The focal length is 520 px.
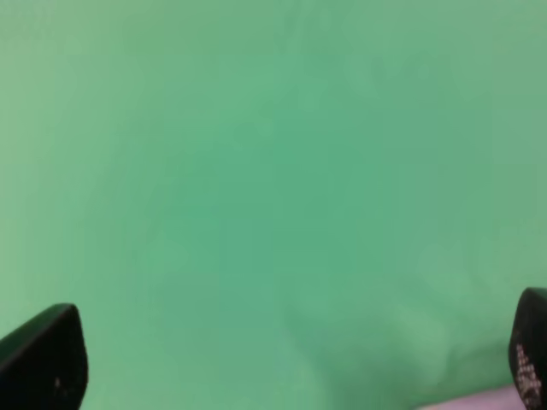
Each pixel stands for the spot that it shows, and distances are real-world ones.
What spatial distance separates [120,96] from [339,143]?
0.175 metres

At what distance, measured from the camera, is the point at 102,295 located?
36.7 cm

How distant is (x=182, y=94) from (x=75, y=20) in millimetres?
108

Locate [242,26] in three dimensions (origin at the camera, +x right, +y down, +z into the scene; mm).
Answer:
(-25, -145, 431)

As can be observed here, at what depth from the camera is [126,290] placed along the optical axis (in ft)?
1.210

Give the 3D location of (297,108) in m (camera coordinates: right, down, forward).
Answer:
(0.020, -0.074, 0.412)

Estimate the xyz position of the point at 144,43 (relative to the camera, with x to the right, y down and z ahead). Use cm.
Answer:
(-10.4, -12.8, 42.3)

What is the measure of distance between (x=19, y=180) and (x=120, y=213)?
7.9cm

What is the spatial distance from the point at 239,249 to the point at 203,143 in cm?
8.9

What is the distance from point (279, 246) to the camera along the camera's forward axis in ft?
1.255

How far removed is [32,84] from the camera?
409 mm

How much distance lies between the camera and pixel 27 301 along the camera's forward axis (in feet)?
1.192

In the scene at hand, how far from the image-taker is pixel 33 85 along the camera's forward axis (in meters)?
0.409

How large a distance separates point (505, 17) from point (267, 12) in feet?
0.641

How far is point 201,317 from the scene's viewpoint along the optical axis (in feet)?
1.201

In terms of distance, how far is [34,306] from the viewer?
0.363 meters

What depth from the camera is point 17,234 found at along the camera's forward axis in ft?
1.235
